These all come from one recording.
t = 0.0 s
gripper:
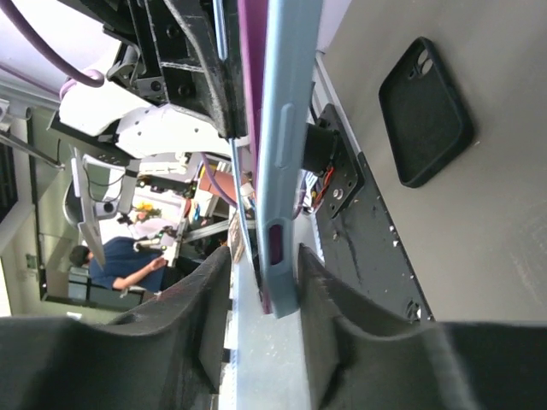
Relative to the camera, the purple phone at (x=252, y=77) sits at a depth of 86 millimeters.
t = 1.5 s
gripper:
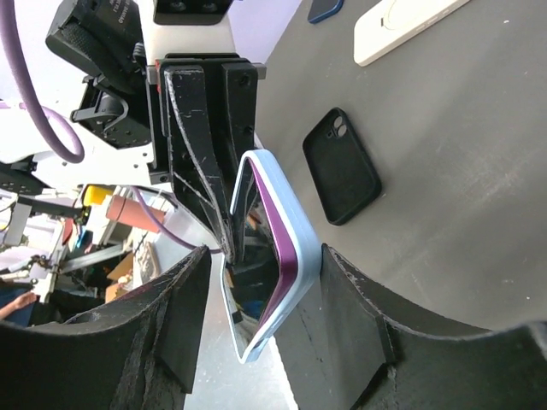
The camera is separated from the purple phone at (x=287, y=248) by 142 millimeters.
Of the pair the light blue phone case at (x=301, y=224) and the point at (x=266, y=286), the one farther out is the point at (x=266, y=286).
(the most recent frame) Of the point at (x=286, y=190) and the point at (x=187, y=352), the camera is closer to the point at (x=187, y=352).
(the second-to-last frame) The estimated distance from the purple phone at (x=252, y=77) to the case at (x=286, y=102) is 15 millimeters.
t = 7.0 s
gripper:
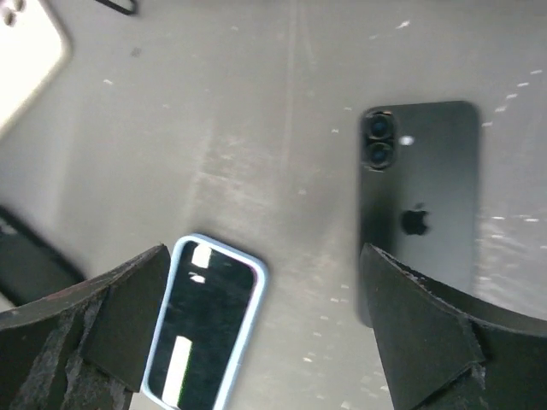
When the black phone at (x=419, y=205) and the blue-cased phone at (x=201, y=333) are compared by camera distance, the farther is the blue-cased phone.
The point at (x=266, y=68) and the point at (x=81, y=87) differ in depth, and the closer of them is the point at (x=266, y=68).
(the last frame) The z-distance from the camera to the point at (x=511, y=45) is 194 millimeters.
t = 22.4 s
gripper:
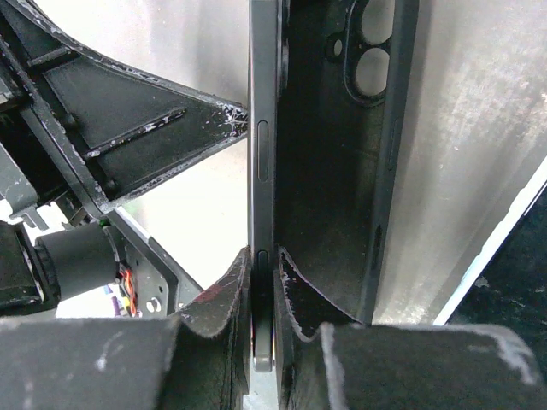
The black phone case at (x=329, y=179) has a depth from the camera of 144 millimeters.
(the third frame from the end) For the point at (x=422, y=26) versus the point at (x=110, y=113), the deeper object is the point at (x=422, y=26).
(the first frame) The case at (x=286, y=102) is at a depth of 78 millimeters.
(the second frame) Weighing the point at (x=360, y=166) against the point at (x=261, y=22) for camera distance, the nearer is the point at (x=360, y=166).
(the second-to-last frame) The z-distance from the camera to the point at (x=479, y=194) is 205 millimeters.
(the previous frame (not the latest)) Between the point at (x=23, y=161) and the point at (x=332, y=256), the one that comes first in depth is the point at (x=332, y=256).
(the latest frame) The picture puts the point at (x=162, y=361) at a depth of 31 millimeters.
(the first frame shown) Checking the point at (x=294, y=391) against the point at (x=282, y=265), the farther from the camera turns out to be the point at (x=294, y=391).
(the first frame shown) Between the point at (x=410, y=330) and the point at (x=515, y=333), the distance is 30 millimeters.
